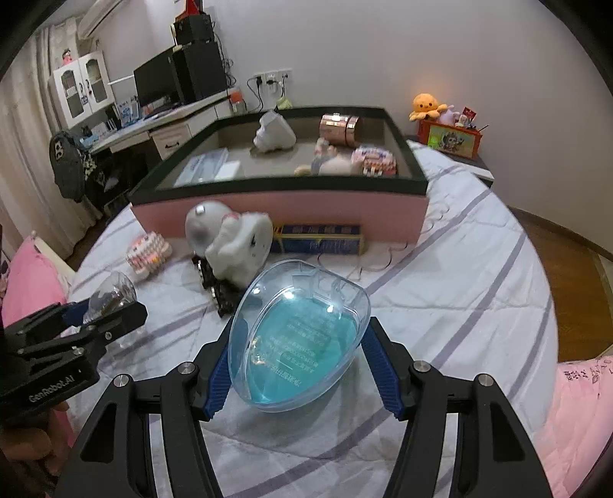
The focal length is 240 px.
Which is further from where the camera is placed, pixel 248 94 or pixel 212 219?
pixel 248 94

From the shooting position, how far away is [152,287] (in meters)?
0.18

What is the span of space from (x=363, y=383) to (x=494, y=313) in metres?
0.11

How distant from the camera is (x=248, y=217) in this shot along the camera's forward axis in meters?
0.15

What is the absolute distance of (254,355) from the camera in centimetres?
9.3

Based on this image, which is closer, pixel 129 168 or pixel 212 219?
pixel 212 219

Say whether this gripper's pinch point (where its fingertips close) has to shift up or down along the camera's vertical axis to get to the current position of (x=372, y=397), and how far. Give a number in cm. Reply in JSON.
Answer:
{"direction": "down", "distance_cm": 3.6}

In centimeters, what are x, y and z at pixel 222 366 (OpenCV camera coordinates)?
(-3.0, 3.9, 7.9)

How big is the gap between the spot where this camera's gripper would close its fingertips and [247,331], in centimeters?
4.1

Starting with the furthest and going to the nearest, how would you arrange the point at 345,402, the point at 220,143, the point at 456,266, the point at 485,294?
1. the point at 220,143
2. the point at 456,266
3. the point at 485,294
4. the point at 345,402

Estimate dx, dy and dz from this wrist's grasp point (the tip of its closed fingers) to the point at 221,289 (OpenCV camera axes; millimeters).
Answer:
(-57, -18, 30)

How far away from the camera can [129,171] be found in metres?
1.36

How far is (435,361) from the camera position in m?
0.11

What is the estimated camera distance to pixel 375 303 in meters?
0.15

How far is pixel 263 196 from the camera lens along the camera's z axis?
16.8cm

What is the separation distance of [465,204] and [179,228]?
0.29 meters

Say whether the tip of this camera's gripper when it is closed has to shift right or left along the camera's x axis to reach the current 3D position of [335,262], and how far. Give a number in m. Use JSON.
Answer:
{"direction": "right", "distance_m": 0.024}

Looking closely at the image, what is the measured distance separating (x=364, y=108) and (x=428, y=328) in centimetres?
31.1

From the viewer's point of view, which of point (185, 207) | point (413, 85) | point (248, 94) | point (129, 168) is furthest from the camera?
point (129, 168)

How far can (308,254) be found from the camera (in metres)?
0.18

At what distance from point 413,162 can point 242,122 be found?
0.943 feet

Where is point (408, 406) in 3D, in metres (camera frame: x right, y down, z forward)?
(0.034, 0.045, 0.059)

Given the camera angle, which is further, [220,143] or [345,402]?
[220,143]

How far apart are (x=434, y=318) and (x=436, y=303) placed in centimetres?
1.2

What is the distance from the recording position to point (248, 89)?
114.6 centimetres

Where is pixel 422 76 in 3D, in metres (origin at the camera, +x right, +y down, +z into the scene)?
(0.629, -0.972, 0.821)

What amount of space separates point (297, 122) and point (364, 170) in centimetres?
17.1
